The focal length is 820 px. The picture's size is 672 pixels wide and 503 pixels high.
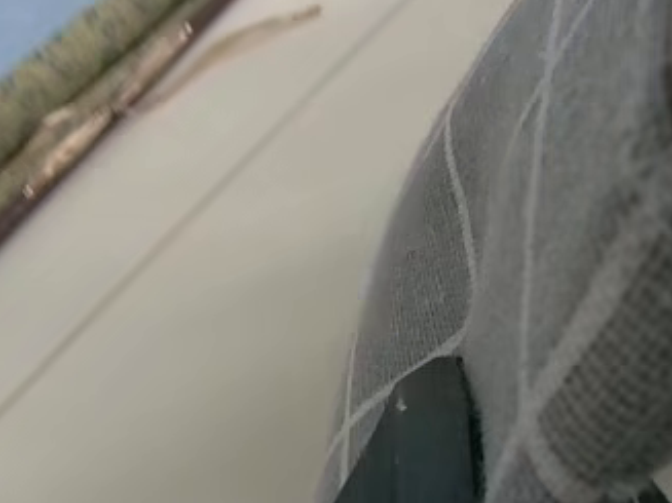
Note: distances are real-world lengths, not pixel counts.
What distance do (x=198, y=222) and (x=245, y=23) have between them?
15.4cm

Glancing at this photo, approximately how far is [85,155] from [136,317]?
0.421ft

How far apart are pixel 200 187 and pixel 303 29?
11.5 centimetres

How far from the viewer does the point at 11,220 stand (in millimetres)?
337

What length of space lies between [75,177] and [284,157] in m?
0.107

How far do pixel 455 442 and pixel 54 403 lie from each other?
0.704 feet

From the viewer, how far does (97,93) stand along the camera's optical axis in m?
0.378

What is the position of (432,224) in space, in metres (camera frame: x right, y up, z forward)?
(0.014, 0.004, 0.118)

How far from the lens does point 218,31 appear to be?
414 mm

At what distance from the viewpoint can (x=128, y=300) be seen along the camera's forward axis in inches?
11.13

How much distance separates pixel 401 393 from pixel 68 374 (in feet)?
0.689

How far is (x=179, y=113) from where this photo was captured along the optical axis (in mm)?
373

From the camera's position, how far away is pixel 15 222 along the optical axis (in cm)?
33.9

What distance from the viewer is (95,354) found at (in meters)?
0.267

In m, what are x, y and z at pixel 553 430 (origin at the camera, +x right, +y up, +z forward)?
(0.016, -0.013, 0.057)

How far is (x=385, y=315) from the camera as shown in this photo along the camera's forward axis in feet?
0.403

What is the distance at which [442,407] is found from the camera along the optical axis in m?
0.072

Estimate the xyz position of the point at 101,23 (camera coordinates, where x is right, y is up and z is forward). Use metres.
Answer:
(-0.105, 0.103, 0.394)
